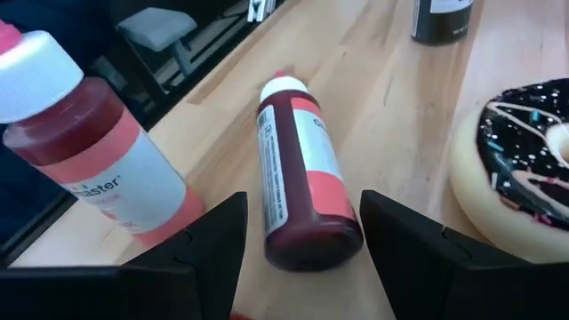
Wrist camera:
Suppose the black bottle located at (441, 19) was accidentally set down in the sauce bottle located at (74, 132)'s spot. To return it, should it go right or left in this view?
A: left
B: right
-> B
If the sauce bottle located at (74, 132) stays put and the chocolate donut located at (520, 132) is nudged so they touch, which way is the chocolate donut located at (520, 132) nudged, left or right, as the camera sees it?
A: left
B: right
-> A
Under the rule 'ignore the black bottle located at (441, 19) unless it is the nearer of it and the sauce bottle located at (74, 132) to the lens', is the black bottle located at (441, 19) ignored?
A: yes
B: no
-> A
Would an on-camera flash light the chocolate donut located at (520, 132) less strongly than the black bottle located at (441, 19)?
A: no
B: yes
-> A
